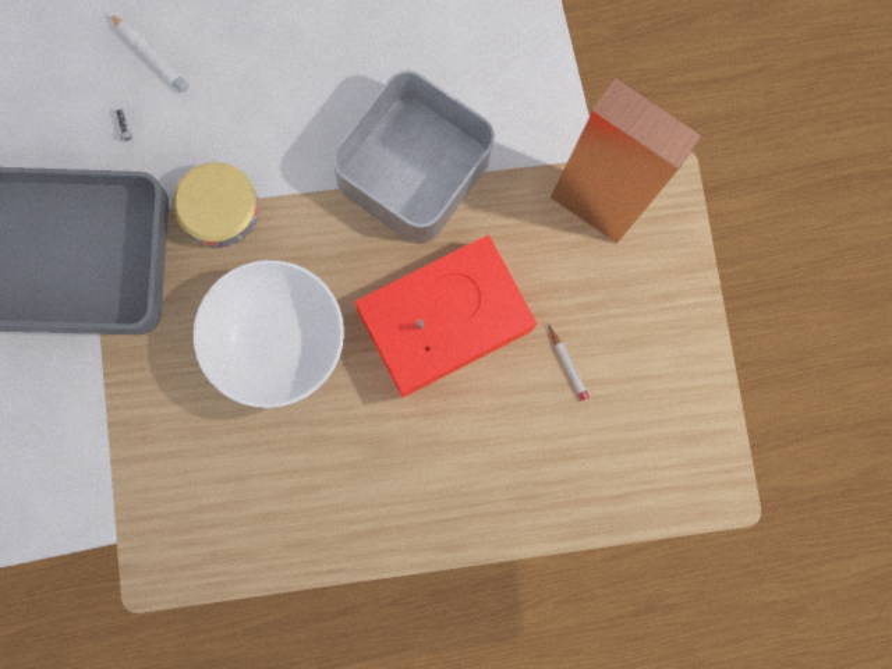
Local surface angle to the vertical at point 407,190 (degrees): 90
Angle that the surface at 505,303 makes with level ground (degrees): 0
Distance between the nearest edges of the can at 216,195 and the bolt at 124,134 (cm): 7.9
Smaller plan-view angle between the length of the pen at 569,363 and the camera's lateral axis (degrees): 65
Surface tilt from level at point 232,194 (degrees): 0
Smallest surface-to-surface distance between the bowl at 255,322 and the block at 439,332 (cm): 1.7
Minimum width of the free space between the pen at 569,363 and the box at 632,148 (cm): 11.6
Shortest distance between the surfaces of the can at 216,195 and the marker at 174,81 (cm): 9.3
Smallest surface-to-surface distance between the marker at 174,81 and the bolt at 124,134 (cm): 5.6
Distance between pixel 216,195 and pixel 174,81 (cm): 14.5
